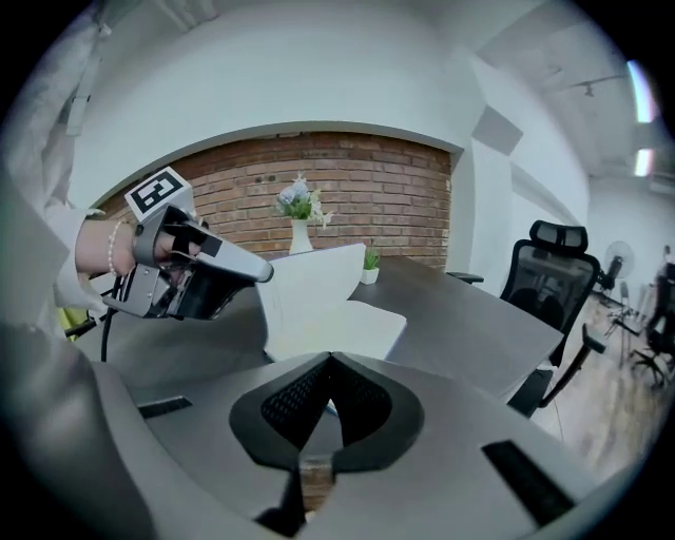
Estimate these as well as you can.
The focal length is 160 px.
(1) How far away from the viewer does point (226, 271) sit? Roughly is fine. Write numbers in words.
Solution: one hundred thirty-three millimetres
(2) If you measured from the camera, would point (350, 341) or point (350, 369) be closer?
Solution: point (350, 369)
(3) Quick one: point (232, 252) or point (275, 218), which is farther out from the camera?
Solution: point (275, 218)
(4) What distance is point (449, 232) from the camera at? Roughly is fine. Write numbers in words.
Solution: eight hundred sixty-seven millimetres
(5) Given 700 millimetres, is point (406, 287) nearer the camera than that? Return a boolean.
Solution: true
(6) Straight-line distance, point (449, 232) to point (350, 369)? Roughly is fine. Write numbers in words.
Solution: one thousand one hundred fourteen millimetres
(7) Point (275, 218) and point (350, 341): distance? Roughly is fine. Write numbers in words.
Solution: seven hundred thirty-eight millimetres
